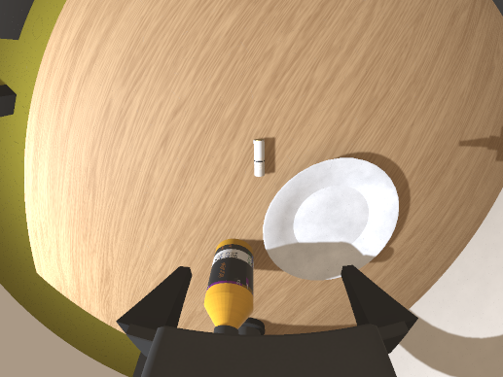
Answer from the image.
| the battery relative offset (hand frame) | left 0.8cm / up 0.1cm / forward 20.3cm |
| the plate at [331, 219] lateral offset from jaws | right 10.4cm |
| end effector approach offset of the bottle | 10.9cm |
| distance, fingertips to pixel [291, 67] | 25.4cm |
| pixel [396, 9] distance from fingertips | 38.8cm |
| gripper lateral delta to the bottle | left 4.6cm |
